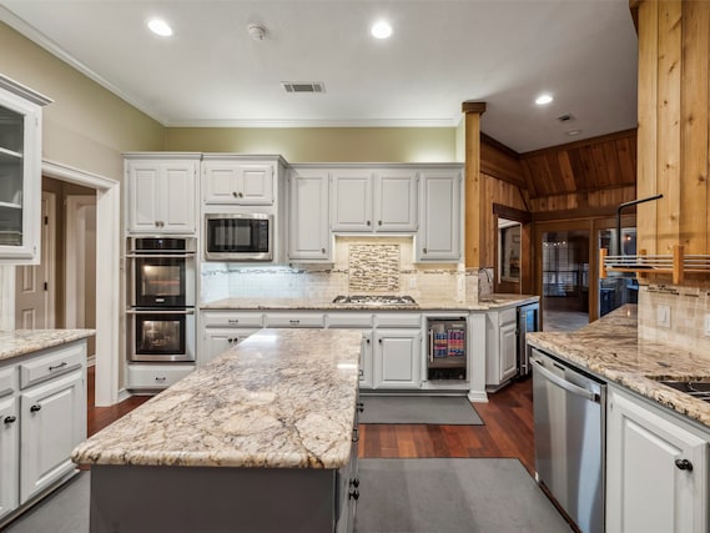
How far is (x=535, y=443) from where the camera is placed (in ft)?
6.87

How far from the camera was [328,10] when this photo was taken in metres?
2.30

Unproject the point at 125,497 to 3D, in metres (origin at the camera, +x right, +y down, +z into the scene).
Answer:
(-0.58, 0.58, 0.88)

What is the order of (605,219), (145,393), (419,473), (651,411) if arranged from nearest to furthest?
(651,411) → (419,473) → (145,393) → (605,219)

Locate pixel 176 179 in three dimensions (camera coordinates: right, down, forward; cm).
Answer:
(-188, -92, 365)

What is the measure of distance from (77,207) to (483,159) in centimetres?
526

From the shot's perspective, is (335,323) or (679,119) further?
(335,323)

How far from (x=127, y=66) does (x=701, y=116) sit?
4.15m

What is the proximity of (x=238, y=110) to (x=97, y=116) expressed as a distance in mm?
1307

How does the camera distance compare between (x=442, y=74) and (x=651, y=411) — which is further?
(x=442, y=74)

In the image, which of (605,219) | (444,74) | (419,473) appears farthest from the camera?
(605,219)

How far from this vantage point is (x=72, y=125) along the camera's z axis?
2994 mm

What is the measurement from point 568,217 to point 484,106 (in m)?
2.35

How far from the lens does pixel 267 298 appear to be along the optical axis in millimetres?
4041

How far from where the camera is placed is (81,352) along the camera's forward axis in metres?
2.28

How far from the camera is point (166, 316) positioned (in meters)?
3.54

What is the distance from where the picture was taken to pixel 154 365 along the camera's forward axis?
3.56 metres

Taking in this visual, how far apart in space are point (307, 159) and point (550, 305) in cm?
402

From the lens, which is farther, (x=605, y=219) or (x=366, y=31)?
(x=605, y=219)

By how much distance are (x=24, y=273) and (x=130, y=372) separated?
180 centimetres

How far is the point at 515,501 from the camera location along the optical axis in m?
1.99

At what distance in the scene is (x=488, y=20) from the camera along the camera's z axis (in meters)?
2.33

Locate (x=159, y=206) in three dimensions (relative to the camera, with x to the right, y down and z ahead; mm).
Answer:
(-2044, -628, 3629)
